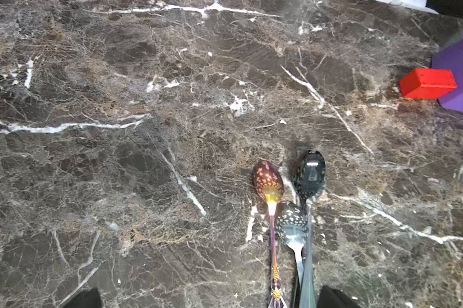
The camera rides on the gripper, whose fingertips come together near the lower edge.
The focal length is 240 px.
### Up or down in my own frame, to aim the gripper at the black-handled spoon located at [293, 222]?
down

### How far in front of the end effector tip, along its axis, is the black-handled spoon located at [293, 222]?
0.155 m

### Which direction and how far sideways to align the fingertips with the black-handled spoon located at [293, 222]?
right by 0.102 m

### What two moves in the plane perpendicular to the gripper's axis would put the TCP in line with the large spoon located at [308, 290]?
right by 0.107 m, down by 0.129 m

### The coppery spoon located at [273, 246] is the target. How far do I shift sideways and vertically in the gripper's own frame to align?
right by 0.075 m, down by 0.101 m

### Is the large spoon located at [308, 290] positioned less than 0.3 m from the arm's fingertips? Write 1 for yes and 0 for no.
1

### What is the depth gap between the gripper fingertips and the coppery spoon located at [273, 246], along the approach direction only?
0.131 m

